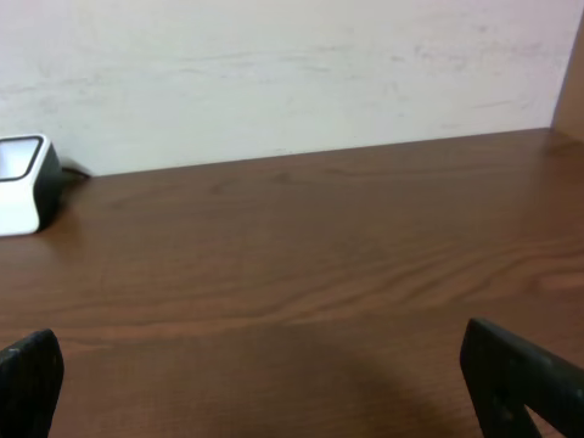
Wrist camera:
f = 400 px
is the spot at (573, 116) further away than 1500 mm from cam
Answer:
no
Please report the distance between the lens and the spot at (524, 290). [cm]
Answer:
35.2 cm
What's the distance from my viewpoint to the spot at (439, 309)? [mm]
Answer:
334 mm
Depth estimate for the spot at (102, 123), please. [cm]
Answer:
54.4 cm
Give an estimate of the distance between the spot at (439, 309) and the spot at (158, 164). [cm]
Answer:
44.3 cm
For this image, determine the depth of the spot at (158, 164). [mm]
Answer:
590 mm
